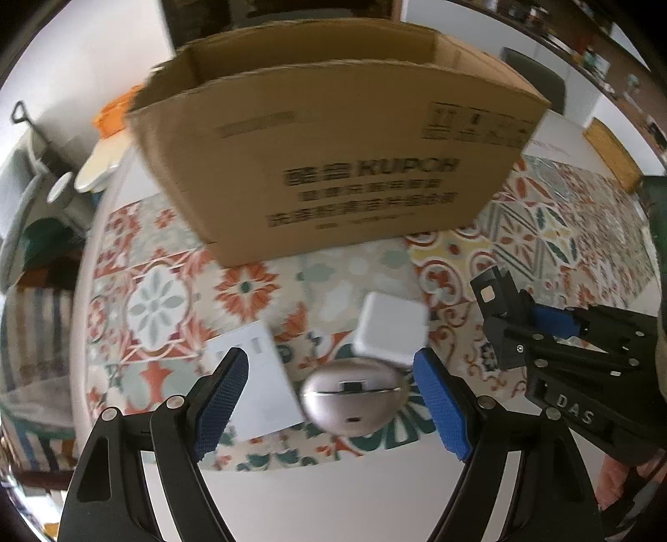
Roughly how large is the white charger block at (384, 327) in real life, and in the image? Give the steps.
Actual size ≈ 4.6 cm
Edge pixels: (358, 321), (427, 339)
Apparent size = √((427 - 358)² + (339 - 321)²) = 71 px
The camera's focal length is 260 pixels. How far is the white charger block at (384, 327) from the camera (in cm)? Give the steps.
Depth = focal length × actual size / apparent size = 260 × 4.6 / 71 = 16.8 cm
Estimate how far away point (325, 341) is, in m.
0.180
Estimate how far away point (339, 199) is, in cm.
14.8
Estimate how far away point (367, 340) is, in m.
0.152
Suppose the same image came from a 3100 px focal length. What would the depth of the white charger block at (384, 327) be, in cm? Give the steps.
Depth = focal length × actual size / apparent size = 3100 × 4.6 / 71 = 200.8 cm
